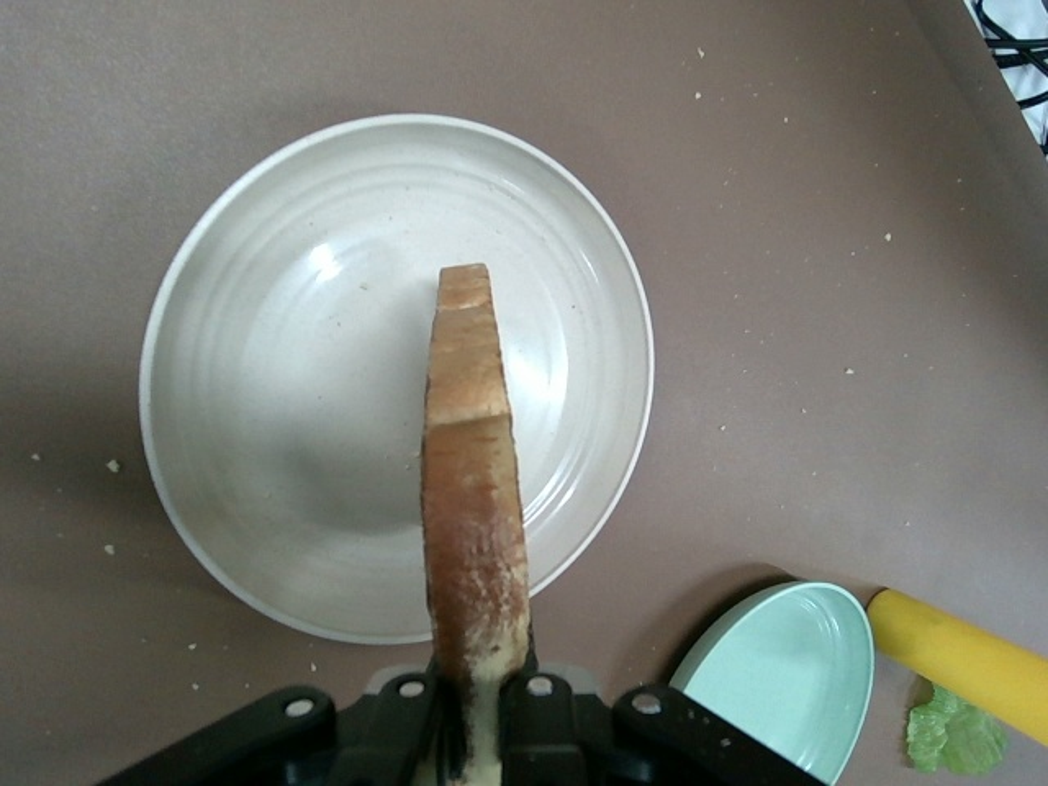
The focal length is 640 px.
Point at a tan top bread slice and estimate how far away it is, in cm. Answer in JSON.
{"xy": [470, 492], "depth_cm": 11.0}
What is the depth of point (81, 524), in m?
0.210
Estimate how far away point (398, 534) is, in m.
0.259
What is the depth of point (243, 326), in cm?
21.5
